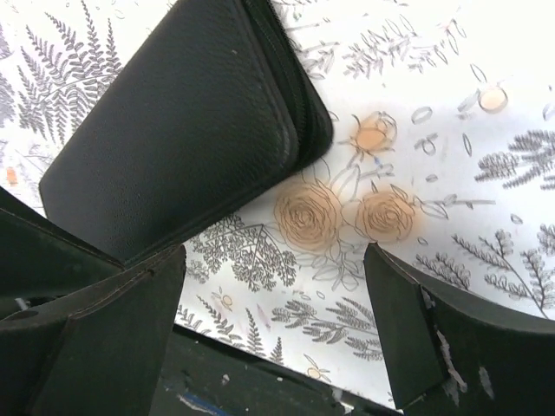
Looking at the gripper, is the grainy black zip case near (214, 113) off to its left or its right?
Left.

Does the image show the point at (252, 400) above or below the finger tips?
Below.

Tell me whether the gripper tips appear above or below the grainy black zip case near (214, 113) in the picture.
Below.

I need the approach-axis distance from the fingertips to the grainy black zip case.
5.3 centimeters.

